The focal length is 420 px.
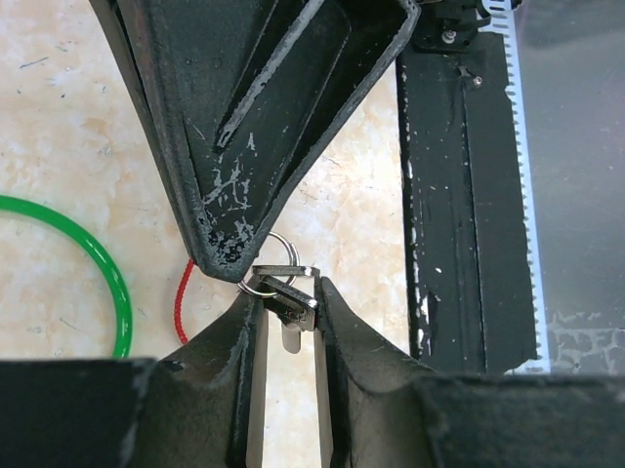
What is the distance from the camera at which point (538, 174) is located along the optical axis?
430 millimetres

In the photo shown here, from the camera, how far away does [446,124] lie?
42.0 cm

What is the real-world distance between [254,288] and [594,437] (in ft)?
0.34

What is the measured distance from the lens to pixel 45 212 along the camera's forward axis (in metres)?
0.32

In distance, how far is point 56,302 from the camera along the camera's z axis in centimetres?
32.4

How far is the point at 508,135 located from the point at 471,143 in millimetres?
43

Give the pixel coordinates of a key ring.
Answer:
[293,253]

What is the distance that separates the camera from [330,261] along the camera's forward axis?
377 mm

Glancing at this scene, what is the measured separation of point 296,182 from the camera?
108 mm

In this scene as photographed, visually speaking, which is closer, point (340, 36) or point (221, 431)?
point (221, 431)

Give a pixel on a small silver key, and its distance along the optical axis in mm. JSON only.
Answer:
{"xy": [301, 309], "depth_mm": 125}

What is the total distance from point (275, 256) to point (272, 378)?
0.336 ft

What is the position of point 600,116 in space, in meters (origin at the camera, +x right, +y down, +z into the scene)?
(0.303, -0.125, 0.457)

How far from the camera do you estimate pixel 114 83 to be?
0.36 m

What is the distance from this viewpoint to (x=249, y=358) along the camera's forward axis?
99 millimetres

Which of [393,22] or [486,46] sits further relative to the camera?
[486,46]

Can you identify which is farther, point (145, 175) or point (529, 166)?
point (529, 166)

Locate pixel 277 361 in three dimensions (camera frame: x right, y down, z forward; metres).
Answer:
(-0.030, 0.107, 0.354)

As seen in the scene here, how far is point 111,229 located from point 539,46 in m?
0.47
